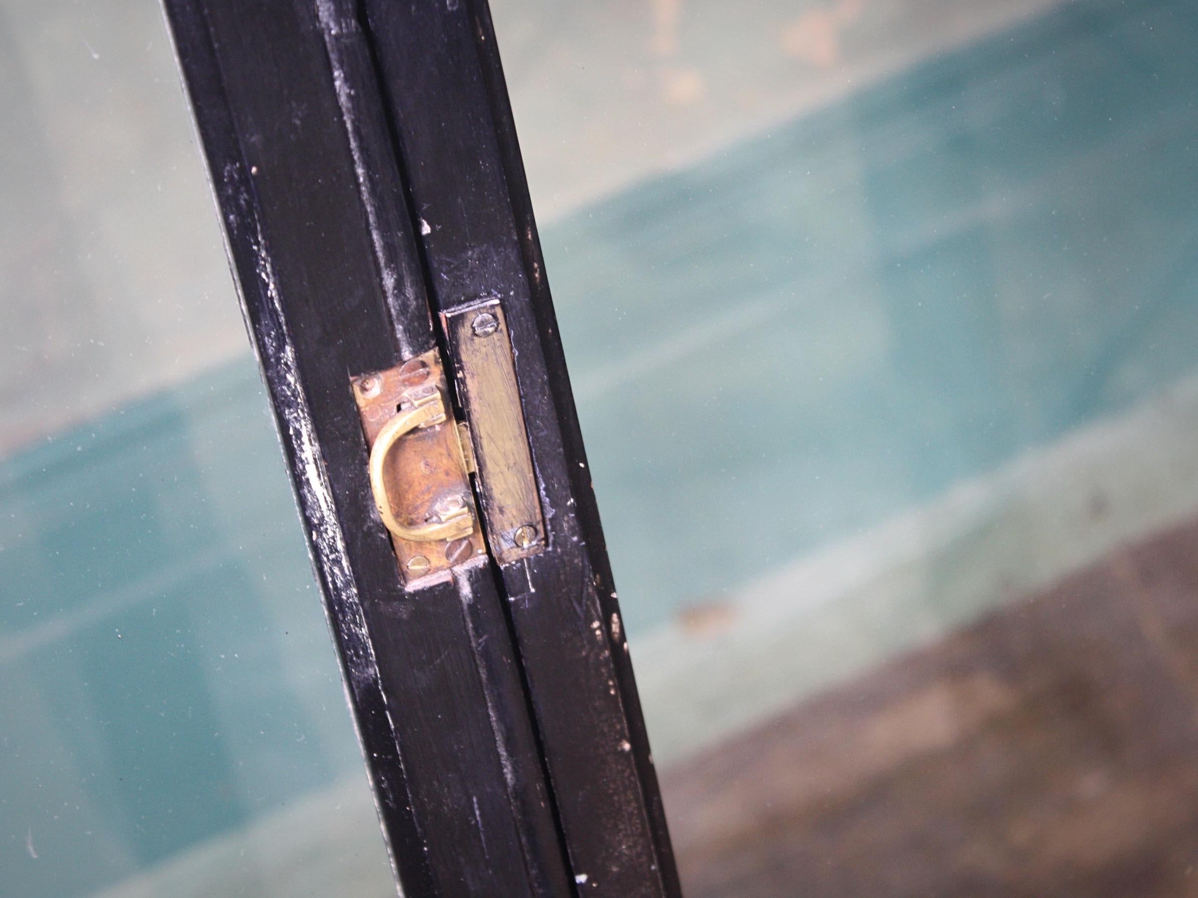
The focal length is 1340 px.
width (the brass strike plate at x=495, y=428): 1 cm
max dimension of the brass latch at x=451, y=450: 6 cm
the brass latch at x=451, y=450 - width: 3 cm
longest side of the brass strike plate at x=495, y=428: 6 cm
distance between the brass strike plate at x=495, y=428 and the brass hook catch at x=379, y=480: 3 cm
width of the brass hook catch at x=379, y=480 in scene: 2 cm
